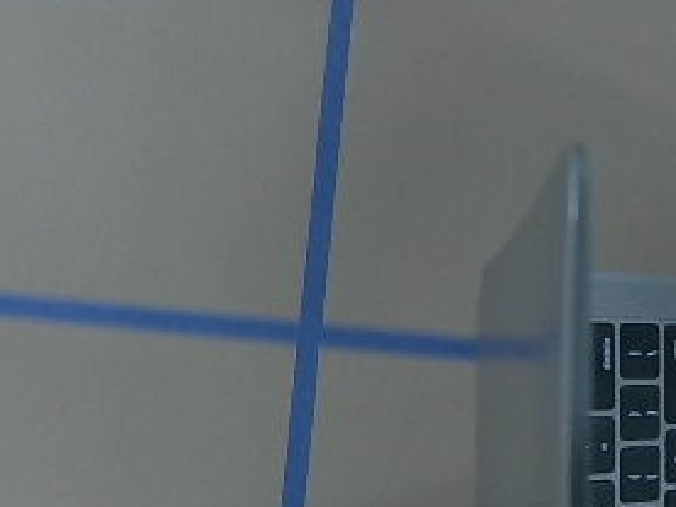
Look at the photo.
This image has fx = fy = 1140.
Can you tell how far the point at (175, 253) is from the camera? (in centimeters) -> 50.1 cm
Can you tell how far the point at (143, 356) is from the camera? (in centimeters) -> 49.8 cm
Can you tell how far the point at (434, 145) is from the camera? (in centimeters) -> 49.0 cm
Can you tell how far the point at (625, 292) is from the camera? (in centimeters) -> 40.1 cm
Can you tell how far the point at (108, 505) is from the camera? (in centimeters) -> 49.3 cm
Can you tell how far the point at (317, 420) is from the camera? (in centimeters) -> 48.5 cm
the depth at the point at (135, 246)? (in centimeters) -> 50.4 cm
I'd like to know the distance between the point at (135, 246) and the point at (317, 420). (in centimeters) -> 10.9 cm
